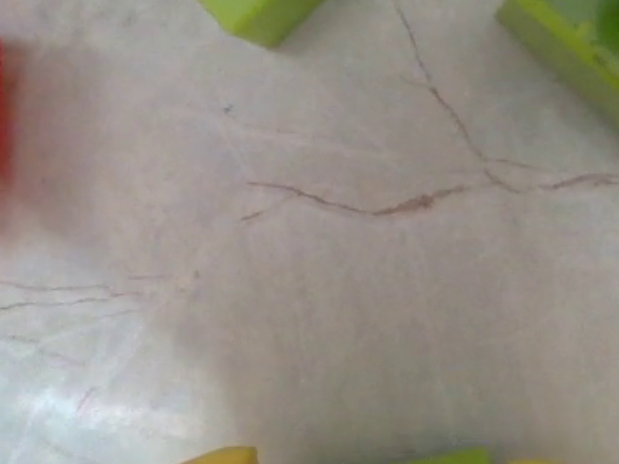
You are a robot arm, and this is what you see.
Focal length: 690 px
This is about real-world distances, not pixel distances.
measured distance the point at (233,398) to the point at (489,160): 5.0 cm.
distance from camera to the point at (463,185): 9.1 cm.
depth of the point at (233,398): 10.2 cm.
the point at (246,157) z distance from camera: 9.5 cm.
the point at (489,160) depth: 9.0 cm.
distance camera to the point at (216,362): 10.1 cm.
estimated depth of the point at (284,397): 10.1 cm.
